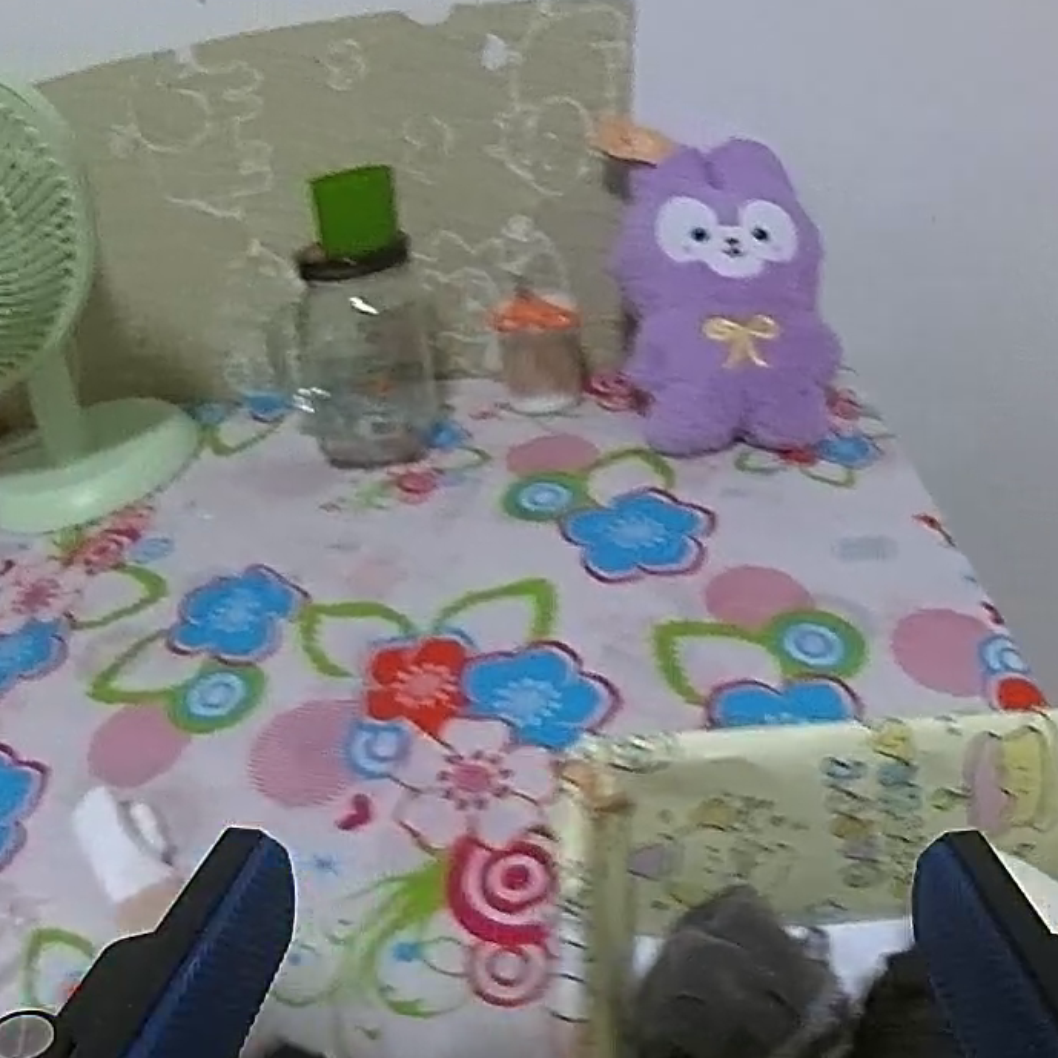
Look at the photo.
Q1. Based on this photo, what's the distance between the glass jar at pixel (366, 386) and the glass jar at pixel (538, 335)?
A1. ~12.0 centimetres

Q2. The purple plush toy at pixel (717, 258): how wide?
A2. ~12.2 centimetres

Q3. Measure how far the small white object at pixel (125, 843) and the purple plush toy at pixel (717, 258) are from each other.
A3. ~46.2 centimetres

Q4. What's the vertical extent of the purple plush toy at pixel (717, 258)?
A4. ~15.3 centimetres

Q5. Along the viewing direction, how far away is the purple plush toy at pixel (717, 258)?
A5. ~55.9 centimetres

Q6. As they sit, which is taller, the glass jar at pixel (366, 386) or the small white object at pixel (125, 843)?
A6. the glass jar

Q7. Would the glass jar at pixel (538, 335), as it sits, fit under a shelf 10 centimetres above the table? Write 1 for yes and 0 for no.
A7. 1

